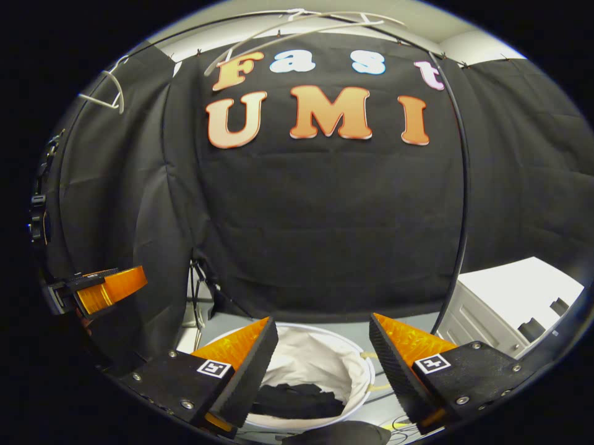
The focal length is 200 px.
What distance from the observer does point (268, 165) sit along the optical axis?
0.860 m

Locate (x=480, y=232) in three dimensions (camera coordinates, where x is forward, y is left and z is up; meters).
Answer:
(0.744, -1.002, -0.052)

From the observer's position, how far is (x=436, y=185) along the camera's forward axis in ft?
2.458

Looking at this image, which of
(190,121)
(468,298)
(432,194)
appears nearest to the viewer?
(468,298)

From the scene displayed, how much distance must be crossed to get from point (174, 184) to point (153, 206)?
0.207 meters

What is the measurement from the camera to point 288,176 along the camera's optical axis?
85.1 cm

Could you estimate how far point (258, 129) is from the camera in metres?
0.846

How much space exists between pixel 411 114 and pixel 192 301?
163.0cm

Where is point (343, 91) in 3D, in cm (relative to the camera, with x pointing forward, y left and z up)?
(75.6, -20.6, 73.8)

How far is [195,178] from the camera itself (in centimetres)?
93.7

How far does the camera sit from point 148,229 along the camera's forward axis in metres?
0.727

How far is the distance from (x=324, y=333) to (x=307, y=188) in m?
0.639

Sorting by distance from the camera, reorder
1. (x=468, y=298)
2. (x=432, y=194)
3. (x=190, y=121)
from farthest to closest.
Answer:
(x=190, y=121), (x=432, y=194), (x=468, y=298)

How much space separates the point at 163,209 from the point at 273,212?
55.7 cm

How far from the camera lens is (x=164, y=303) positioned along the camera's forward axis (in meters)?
0.766

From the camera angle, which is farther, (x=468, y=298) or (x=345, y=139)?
(x=345, y=139)

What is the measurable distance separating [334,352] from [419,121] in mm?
1116

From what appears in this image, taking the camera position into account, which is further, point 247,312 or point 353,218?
point 247,312

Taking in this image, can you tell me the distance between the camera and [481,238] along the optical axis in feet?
2.449

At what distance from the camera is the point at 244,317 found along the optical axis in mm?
979

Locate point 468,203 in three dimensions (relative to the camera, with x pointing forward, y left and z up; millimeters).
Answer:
(275, -325, 45)

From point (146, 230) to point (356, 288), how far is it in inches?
40.63

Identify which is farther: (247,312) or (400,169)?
(247,312)
